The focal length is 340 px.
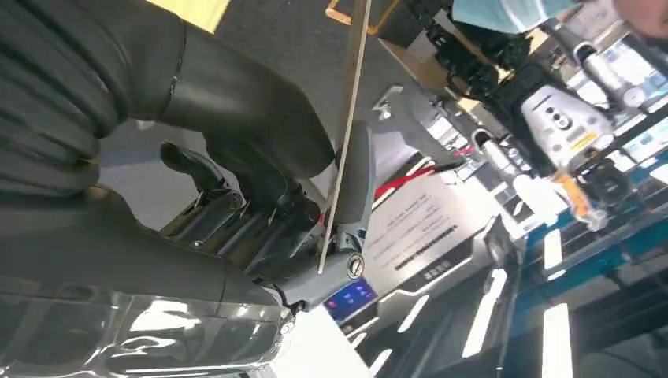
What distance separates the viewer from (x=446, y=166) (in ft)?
10.292

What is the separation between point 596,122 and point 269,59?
1624mm

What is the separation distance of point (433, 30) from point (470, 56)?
257 millimetres

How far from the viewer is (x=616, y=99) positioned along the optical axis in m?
1.523

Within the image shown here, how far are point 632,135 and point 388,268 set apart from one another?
5.179 m

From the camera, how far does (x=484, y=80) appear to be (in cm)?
166.5

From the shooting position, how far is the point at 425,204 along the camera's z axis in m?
7.327

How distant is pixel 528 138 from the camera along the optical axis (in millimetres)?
1635

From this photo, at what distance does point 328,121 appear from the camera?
9.877 ft

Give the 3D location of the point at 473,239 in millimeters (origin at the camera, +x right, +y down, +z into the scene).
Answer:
(2831, 985, 6932)

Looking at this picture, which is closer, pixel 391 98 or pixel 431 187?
pixel 391 98

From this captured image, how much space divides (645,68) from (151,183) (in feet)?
24.136

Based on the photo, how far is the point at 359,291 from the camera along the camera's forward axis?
8195mm

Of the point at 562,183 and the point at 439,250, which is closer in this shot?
the point at 562,183

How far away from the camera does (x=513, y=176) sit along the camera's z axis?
1661 millimetres

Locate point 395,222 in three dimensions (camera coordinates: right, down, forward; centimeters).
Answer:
(134.9, 69.5, 766.9)

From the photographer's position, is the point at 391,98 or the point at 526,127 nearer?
the point at 526,127
